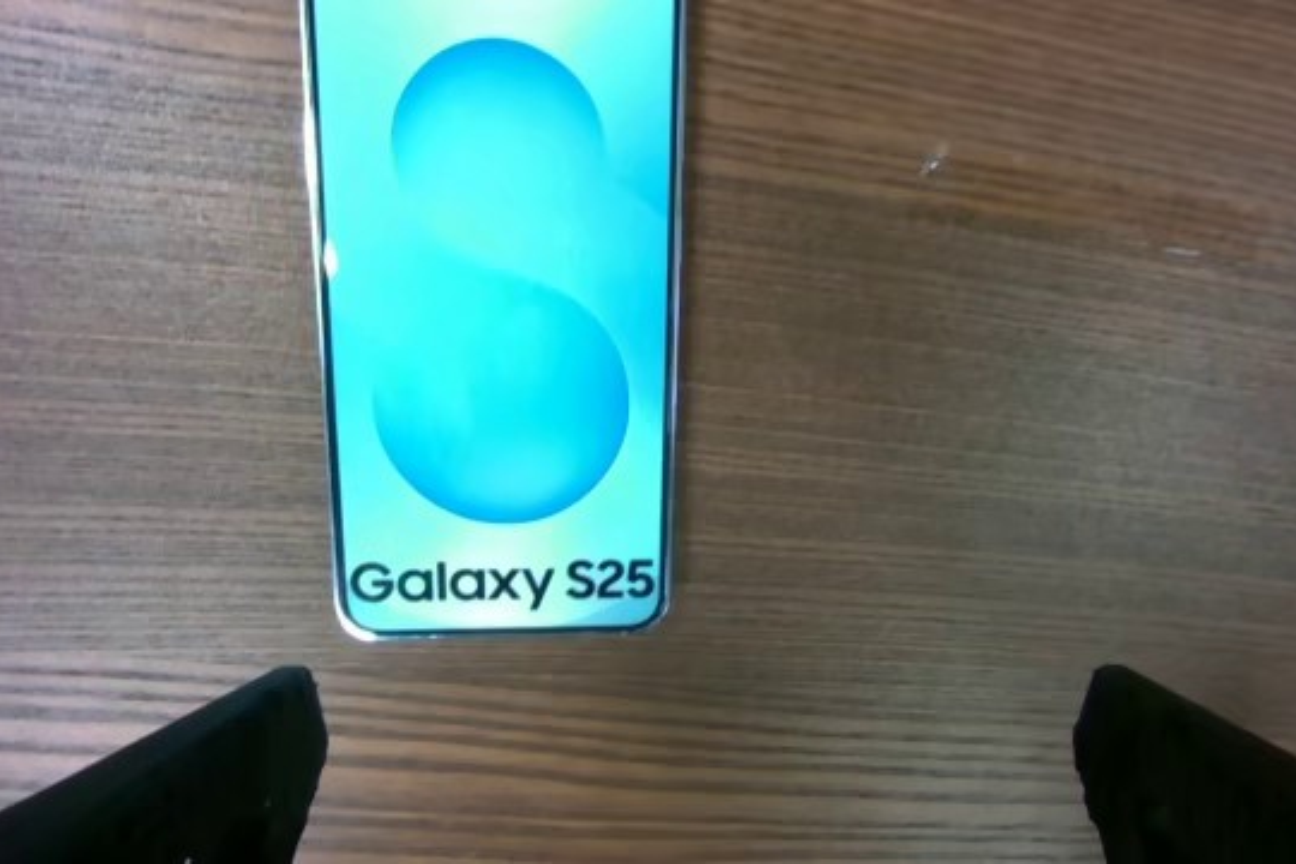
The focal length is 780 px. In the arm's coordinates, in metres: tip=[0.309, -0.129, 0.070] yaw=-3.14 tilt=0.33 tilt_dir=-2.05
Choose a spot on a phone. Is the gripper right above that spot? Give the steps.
Phone: pixel (495, 106)
Spot straight below the gripper: (647, 529)
Gap right in the image ≈ -0.029 m
Gap up in the image ≈ 0.087 m
Image right, in the arm's axes = (cos(yaw), sin(yaw)) = (cos(-3.14), sin(-3.14)) = (-1.000, -0.002)
Image up, in the arm's axes = (-sin(yaw), cos(yaw)) = (0.002, -1.000)
Move = gap right × image right + gap up × image up = -0.029 × (-1.000, -0.002) + 0.087 × (0.002, -1.000) = (0.029, -0.087) m
New position = tip + move = (0.309, -0.129) + (0.029, -0.087) = (0.338, -0.216) m
Length of the move = √(0.029² + (-0.087)²) = 0.092 m
Lined up (within 0.02 m)? 0.092 ≥ 0.02, so no
